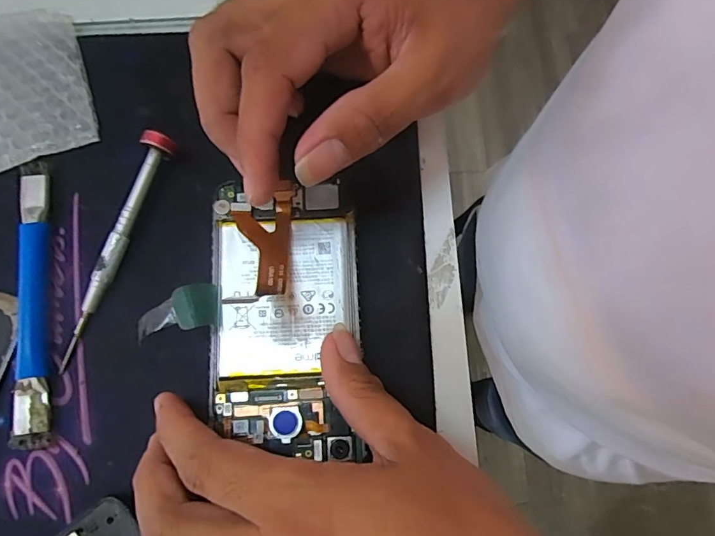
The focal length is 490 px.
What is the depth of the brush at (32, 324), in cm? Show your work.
Edges: (40, 167), (31, 446)
True span across the view ≈ 13.3 cm
Span in pixels = √((40 - 31)² + (446 - 167)²) = 279 px
Depth = focal length · true span / span in pixels = 490 · 13.3 / 279 = 23.4 cm
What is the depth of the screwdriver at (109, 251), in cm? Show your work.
Edges: (152, 130), (63, 372)
True span across the view ≈ 12.4 cm
Span in pixels = √((152 - 63)² + (372 - 130)²) = 258 px
Depth = focal length · true span / span in pixels = 490 · 12.4 / 258 = 23.6 cm
